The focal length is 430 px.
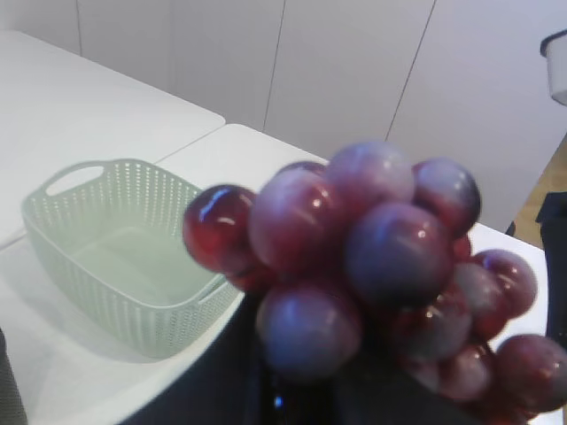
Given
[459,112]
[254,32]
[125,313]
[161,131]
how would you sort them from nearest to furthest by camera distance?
[125,313], [161,131], [459,112], [254,32]

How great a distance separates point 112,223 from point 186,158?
0.649ft

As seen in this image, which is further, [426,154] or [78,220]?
[426,154]

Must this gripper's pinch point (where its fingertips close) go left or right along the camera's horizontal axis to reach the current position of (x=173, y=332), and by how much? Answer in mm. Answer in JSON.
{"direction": "left", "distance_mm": 97}

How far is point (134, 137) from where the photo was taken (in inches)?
28.07

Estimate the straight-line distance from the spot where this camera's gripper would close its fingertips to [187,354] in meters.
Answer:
0.335

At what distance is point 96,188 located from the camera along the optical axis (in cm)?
48.9

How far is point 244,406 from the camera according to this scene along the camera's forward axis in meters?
0.066

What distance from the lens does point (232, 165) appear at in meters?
0.701

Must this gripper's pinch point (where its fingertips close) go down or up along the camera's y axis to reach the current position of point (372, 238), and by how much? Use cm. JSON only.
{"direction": "up", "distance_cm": 2.4}

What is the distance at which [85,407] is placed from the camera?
36.3 cm

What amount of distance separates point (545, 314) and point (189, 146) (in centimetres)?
56.7

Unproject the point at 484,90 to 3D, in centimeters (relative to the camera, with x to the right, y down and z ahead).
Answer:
(50.1, -26.8, 109.8)

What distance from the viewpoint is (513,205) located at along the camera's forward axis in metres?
1.184

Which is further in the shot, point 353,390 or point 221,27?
point 221,27

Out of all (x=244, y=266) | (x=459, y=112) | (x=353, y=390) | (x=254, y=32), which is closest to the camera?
(x=353, y=390)

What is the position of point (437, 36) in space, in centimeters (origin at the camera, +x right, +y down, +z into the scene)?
(38.2, -40.2, 109.6)

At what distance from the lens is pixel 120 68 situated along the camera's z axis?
131.2cm

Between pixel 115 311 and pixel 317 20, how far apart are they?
1.046 meters

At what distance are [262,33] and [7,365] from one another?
117.1cm

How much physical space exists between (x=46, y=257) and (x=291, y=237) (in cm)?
39.4

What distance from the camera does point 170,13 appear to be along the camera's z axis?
1.391 metres

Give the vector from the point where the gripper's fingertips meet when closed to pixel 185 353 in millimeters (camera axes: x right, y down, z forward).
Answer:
(-96, 118, 299)

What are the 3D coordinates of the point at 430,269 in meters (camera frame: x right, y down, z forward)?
(0.025, 0.012, 0.076)

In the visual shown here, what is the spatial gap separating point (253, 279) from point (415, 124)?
3.931 feet

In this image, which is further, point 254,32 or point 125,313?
point 254,32

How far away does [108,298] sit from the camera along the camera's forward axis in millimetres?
363
